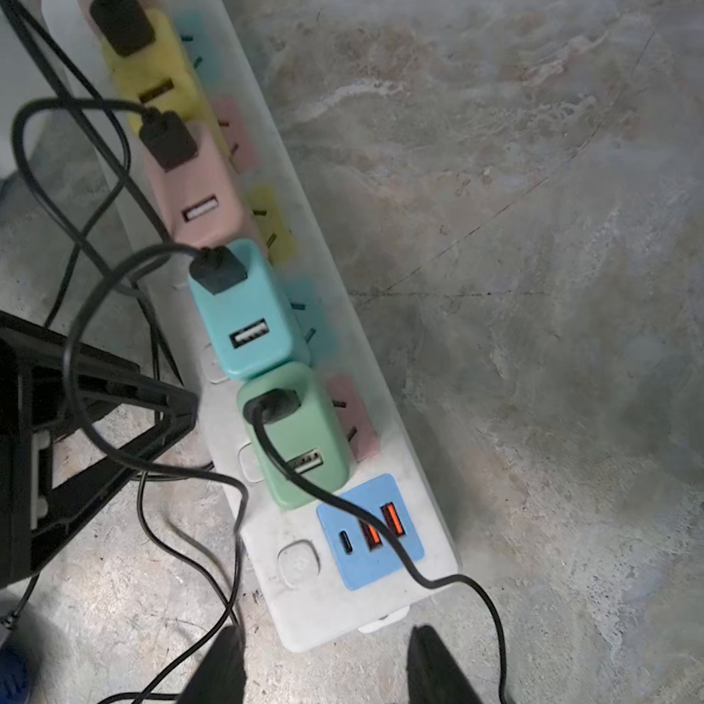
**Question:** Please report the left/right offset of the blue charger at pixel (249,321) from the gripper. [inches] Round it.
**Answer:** left: 1 inch

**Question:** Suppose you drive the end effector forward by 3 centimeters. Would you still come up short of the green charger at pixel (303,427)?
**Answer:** yes

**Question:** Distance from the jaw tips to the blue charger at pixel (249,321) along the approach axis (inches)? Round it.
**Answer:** approx. 3 inches

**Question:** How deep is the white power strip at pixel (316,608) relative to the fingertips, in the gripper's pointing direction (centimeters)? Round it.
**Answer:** approx. 6 centimeters

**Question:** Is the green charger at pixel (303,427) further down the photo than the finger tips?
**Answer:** no

